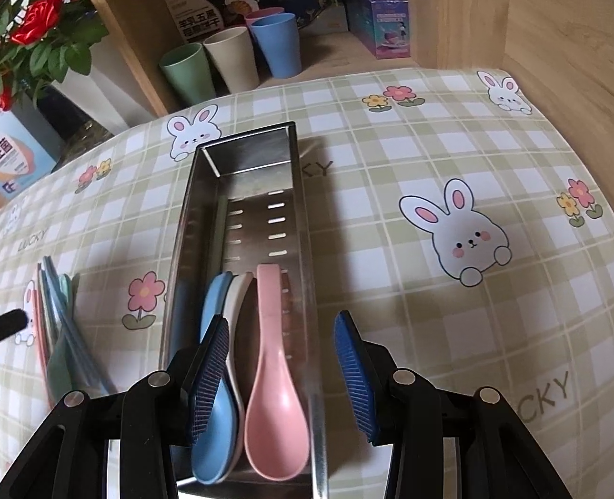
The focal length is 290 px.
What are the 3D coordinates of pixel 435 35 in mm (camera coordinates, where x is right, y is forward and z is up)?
(192, 308, 301)

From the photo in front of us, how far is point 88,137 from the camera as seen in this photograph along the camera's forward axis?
1.622 ft

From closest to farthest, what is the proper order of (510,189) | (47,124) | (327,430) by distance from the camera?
(327,430) → (510,189) → (47,124)

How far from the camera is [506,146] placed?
0.251 m

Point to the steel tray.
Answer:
(245,231)

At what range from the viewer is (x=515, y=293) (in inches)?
6.94

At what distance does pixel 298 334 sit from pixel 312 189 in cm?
12.7

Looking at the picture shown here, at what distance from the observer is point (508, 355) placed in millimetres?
156

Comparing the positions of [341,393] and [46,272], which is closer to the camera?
[341,393]

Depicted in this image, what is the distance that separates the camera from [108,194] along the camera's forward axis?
0.311 m

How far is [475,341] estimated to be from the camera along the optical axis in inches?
6.55

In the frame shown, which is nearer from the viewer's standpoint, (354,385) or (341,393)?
(354,385)

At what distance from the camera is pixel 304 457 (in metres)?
0.133

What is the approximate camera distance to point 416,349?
0.566 ft

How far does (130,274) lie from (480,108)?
1.420 ft

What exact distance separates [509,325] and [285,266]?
0.172m

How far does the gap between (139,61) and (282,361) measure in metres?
0.393

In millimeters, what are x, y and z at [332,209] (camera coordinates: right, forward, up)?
(21, 239, 32)
